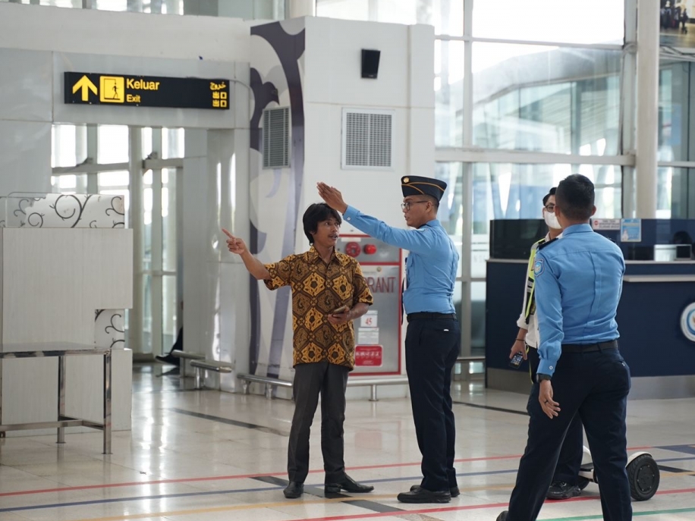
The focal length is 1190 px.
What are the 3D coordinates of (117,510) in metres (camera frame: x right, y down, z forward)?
(-1.22, 1.33, 6.36)

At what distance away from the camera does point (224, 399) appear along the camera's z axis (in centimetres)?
1171

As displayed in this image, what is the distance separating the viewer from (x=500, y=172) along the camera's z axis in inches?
561

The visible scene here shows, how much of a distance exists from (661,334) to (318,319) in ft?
19.3

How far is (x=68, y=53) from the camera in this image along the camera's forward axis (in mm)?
11496

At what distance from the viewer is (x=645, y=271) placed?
11.4 metres

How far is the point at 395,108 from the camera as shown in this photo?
38.5 feet

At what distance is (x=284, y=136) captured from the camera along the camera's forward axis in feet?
38.3

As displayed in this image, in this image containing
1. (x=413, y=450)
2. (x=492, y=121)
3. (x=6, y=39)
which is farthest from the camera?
(x=492, y=121)

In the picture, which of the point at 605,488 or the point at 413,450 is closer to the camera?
the point at 605,488

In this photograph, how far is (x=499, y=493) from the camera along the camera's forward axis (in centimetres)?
682

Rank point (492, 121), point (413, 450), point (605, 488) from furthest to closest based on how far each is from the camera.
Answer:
point (492, 121), point (413, 450), point (605, 488)

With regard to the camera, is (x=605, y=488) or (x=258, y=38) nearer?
(x=605, y=488)

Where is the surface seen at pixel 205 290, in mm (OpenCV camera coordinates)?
(-1552, 331, 13002)

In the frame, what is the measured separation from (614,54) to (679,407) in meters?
5.61

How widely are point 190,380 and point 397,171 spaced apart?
11.7ft

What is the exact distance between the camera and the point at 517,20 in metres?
14.3

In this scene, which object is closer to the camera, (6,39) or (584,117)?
(6,39)

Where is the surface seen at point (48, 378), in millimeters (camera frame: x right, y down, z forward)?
(-2287, 907, 9159)

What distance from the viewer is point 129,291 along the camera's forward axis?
9.43 metres

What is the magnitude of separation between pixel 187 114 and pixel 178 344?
3431 millimetres

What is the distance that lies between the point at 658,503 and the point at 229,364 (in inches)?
258

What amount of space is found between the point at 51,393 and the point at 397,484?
331 cm
